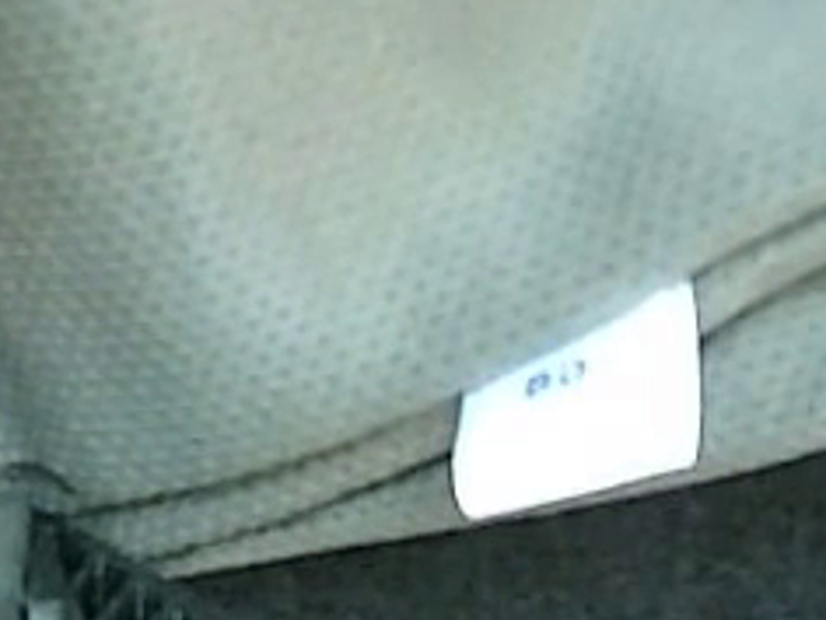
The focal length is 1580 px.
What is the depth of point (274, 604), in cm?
16.9
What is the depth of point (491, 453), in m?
0.154
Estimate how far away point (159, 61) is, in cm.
14.0
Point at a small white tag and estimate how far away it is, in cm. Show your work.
Location: (579, 436)
Endpoints: (456, 435), (697, 372)
Size in the image = √((697 - 456)² + (435 - 372)²) = 249 px
Physical size ≈ 2.5 cm
Depth = focal length × physical size / size in the image = 1580 × 2.5 / 249 = 15.9 cm
